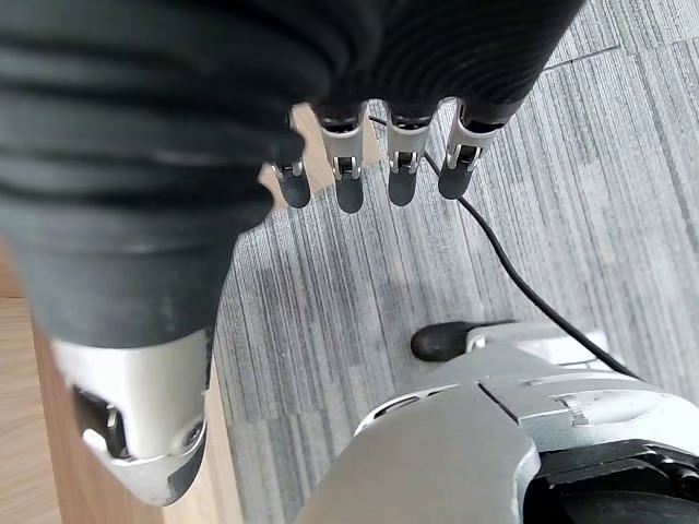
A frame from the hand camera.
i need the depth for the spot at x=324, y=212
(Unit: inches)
25.5 in
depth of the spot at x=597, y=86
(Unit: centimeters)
55.6 cm
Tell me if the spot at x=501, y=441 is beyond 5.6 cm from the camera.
yes
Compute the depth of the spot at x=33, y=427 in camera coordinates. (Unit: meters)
0.650 m
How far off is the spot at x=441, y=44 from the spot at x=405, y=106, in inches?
2.1 in
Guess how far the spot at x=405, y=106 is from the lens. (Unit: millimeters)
114 mm
